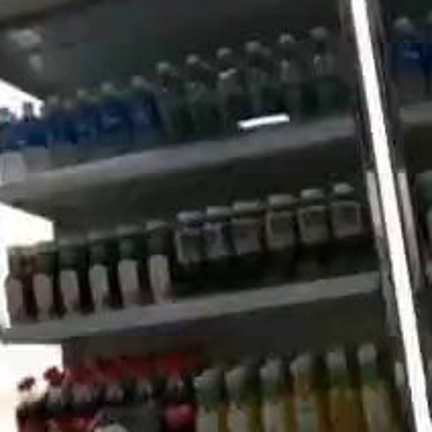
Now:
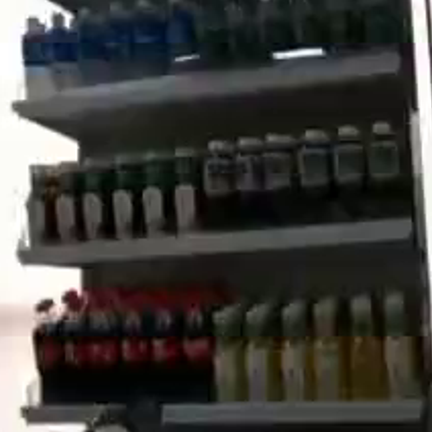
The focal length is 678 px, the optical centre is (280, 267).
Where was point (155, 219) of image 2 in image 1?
[131, 289]
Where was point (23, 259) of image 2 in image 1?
[3, 339]
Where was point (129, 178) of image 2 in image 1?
[104, 252]
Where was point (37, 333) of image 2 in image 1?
[20, 412]
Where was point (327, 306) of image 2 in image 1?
[302, 363]
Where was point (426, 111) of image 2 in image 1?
[381, 170]
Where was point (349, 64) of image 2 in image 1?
[306, 131]
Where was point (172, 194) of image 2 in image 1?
[146, 265]
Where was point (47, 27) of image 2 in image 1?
[18, 115]
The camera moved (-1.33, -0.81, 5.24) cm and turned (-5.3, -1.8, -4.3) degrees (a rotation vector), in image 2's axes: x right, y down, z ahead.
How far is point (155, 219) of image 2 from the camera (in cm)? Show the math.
Same point in image 1: (131, 289)
Lens distortion: small
Corrected for the turn = (131, 289) rotated by (5.3, 1.8, 4.3) degrees = (154, 216)
Disparity in y = 216 - 219 = -3 px, too small to triangulate
Depth ≈ 149.0 cm
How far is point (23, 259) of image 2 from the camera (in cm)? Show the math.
Same point in image 1: (3, 339)
Lens distortion: small
Corrected for the turn = (3, 339) rotated by (5.3, 1.8, 4.3) degrees = (26, 256)
Disparity in x = 26 - 23 = 3 px, too small to triangulate
Depth ≈ 156.2 cm
